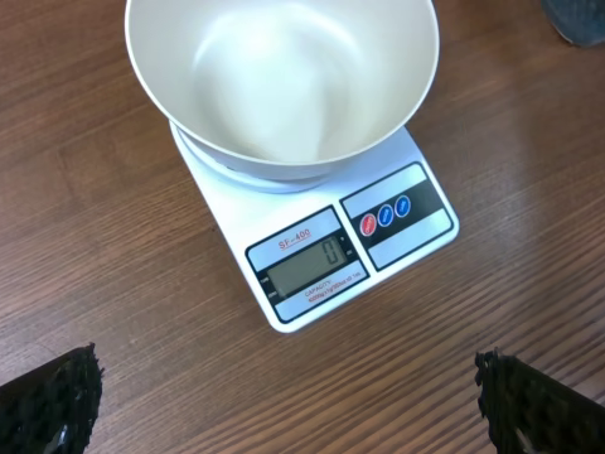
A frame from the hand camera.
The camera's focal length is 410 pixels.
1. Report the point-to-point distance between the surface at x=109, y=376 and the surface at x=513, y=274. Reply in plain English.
A straight line from the surface at x=109, y=376 to the surface at x=513, y=274 would be 29.1 cm long.
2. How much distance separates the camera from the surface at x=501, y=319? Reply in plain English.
The z-distance from the camera to the surface at x=501, y=319 is 29.5 cm.
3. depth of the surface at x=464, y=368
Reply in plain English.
The distance between the camera and the surface at x=464, y=368 comes out to 28.4 cm.
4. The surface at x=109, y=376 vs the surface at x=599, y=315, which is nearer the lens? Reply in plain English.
Comparing how far the surface at x=109, y=376 and the surface at x=599, y=315 are from the camera, the nearer is the surface at x=109, y=376.
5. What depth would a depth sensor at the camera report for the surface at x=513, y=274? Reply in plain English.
Along the camera's viewing axis, the surface at x=513, y=274 is 30.4 cm out.
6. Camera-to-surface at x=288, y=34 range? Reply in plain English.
The surface at x=288, y=34 sits 28.6 cm from the camera.
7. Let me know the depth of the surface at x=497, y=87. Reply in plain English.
The picture puts the surface at x=497, y=87 at a depth of 34.3 cm.
